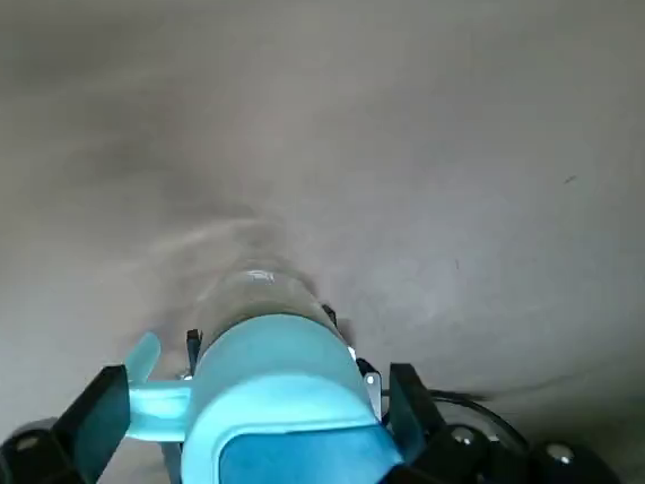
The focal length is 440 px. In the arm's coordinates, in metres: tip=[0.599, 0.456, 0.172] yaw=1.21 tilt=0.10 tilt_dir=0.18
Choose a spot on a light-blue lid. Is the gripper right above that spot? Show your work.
Light-blue lid: pixel (285, 392)
Going straight down, the gripper lands at: (261, 367)
Offset right in the picture: about 0.007 m
Offset up in the picture: about 0.008 m (as if seen from straight overhead; perspective puts the point's pixel below the landing spot)
Picture right, in the arm's axes = (cos(yaw), sin(yaw)) = (cos(1.21), sin(1.21)) = (0.353, 0.936)
Picture up, in the arm's axes = (-sin(yaw), cos(yaw)) = (-0.936, 0.353)
Move = offset right * picture right + offset up * picture up = 0.007 * (0.353, 0.936) + 0.008 * (-0.936, 0.353) = (-0.005, 0.009) m
New position = tip + move = (0.599, 0.456) + (-0.005, 0.009) = (0.594, 0.465) m
Distance to move = sqrt((-0.005)^2 + 0.009^2) = 0.010 m
Lined up (within 0.02 m)? 0.010 < 0.02, so yes
